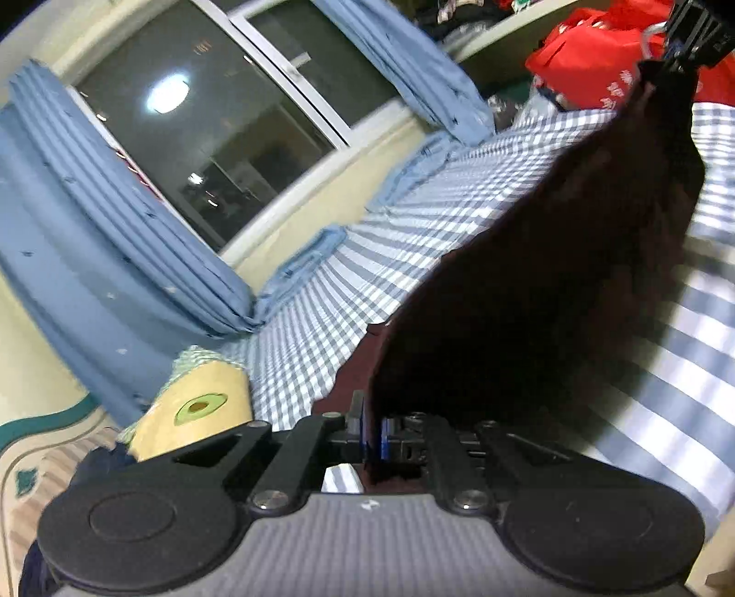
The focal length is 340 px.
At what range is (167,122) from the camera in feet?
4.020

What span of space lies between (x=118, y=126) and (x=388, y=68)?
134.8 centimetres

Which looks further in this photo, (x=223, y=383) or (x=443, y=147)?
(x=443, y=147)

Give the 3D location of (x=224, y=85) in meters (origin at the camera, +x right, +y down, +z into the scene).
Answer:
(-0.723, -1.140, 1.250)

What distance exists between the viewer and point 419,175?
1.299 metres

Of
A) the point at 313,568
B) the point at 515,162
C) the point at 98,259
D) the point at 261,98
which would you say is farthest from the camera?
the point at 261,98

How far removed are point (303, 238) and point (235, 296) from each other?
0.414 m

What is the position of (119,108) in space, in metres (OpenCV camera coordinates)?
(-1.276, -1.061, 1.099)

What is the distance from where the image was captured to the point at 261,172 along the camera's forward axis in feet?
4.739

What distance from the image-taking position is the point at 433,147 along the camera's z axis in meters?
1.305

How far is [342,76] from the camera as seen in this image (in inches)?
53.45

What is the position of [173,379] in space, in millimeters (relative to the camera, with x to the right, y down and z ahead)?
(-573, 174, 846)

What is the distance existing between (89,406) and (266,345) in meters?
1.024

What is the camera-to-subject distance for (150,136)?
47.87 inches

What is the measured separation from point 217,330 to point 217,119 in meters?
1.011

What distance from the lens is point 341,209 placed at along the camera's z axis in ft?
4.865

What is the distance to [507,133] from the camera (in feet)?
3.309

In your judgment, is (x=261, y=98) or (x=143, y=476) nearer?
(x=143, y=476)

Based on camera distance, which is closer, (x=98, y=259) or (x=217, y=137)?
(x=98, y=259)

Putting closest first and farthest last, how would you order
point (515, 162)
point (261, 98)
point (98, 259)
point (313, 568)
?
point (313, 568)
point (515, 162)
point (98, 259)
point (261, 98)

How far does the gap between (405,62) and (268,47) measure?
2.277ft

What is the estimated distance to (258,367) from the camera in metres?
0.953

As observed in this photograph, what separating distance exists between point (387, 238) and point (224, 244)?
0.880m
